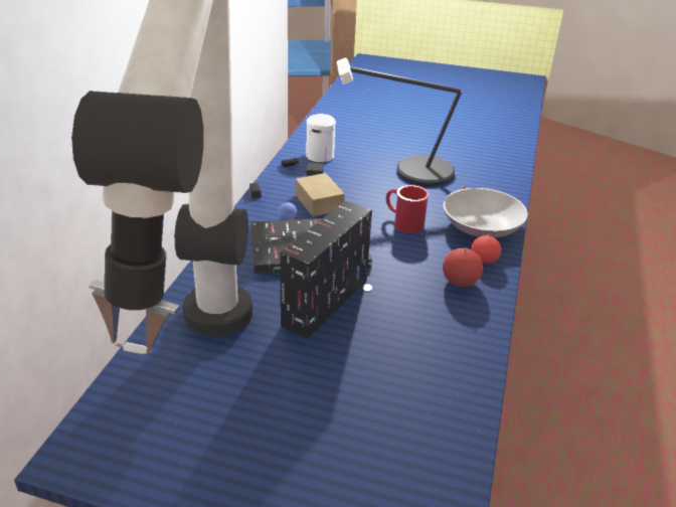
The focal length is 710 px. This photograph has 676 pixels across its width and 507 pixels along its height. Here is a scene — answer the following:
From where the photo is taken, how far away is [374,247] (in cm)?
155.9

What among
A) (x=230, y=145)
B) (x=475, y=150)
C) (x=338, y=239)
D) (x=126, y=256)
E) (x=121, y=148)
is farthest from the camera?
(x=475, y=150)

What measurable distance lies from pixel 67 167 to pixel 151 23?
75.3 cm

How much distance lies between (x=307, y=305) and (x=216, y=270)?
0.172m

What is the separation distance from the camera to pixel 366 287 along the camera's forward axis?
1.437 m

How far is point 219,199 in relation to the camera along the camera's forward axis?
3.860ft

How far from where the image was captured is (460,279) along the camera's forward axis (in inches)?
55.76

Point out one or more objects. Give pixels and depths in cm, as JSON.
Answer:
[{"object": "box", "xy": [319, 194], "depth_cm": 165.0}, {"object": "mug", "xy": [409, 207], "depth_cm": 157.8}, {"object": "ball", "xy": [287, 211], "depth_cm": 160.7}, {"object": "bowl", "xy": [484, 212], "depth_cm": 168.8}]

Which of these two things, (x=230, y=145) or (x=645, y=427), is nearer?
(x=230, y=145)

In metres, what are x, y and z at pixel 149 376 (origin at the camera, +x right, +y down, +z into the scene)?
(-0.324, 0.212, 1.206)

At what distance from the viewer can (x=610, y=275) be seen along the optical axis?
8.945 feet

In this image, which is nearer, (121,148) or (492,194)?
(121,148)

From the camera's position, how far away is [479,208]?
1.693 m

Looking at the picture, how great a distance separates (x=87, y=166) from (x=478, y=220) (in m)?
1.116

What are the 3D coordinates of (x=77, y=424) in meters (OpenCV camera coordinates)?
(-0.414, 0.272, 1.113)

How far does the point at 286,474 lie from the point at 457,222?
2.415 feet

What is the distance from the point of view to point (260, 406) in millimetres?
1161

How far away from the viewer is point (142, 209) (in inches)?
29.16
